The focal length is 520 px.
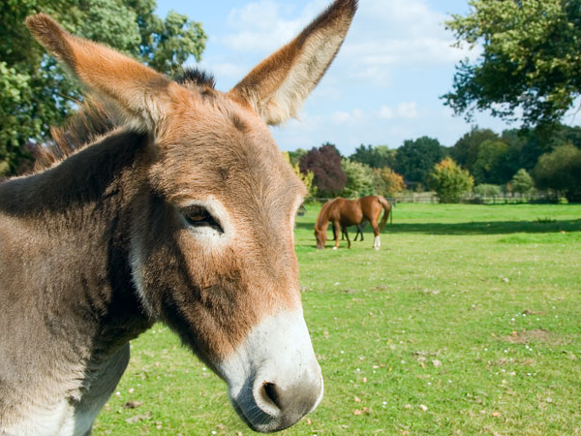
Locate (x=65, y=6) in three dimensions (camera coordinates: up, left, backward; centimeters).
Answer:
(707, 751, -1778)

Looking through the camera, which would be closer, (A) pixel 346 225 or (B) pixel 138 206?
(B) pixel 138 206

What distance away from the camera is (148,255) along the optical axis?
7.30ft

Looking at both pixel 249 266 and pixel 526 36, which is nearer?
pixel 249 266

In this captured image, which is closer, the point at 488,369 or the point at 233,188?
the point at 233,188

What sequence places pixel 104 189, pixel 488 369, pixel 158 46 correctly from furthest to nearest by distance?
pixel 158 46 > pixel 488 369 > pixel 104 189

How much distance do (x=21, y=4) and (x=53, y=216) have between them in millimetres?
15223

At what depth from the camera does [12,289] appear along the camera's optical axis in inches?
95.4

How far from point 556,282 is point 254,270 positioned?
11225mm

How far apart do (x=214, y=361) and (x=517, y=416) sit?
3931 millimetres

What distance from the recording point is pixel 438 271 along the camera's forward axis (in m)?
13.4

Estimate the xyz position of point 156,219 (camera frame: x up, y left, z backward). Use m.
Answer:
(-0.01, 0.56, -2.22)

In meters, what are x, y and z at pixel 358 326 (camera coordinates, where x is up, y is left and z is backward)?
(-1.75, -1.11, -8.39)

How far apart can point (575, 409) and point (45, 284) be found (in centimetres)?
491

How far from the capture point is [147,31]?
100 ft

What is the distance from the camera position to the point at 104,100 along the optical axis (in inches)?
86.0

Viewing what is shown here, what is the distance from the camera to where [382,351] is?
701cm

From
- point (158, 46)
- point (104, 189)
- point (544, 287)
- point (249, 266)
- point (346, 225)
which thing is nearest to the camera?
point (249, 266)

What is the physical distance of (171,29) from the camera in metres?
30.9

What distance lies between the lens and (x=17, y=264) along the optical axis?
8.11 feet

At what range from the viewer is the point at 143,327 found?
2.55 meters

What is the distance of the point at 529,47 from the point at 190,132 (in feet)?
87.5

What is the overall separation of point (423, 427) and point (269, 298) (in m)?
3.45
